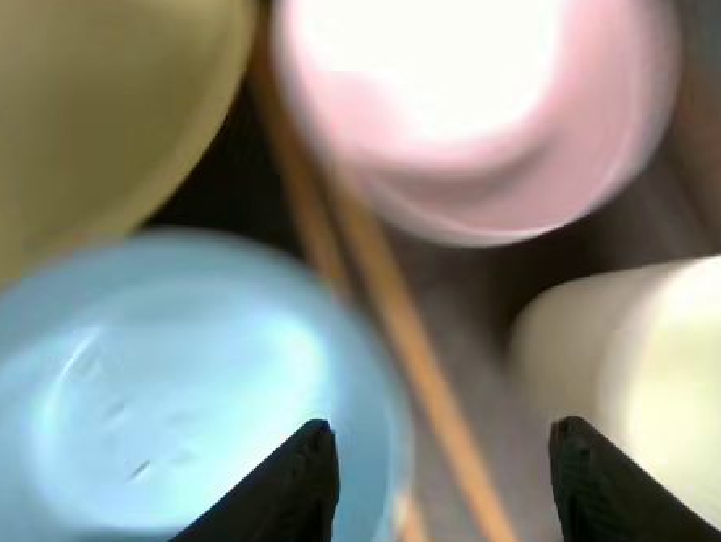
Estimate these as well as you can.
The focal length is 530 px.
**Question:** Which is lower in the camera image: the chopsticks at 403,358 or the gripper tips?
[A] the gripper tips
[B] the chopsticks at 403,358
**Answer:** A

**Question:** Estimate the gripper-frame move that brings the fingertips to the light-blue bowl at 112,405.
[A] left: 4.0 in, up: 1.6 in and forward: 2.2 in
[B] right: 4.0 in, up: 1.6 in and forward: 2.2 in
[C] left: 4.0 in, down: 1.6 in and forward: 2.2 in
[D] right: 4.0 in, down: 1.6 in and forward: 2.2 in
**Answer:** C

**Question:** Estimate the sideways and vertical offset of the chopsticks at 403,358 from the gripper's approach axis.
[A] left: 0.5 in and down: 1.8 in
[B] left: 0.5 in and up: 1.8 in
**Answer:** A

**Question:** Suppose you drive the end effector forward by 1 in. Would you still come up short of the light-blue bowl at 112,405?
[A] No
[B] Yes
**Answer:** B

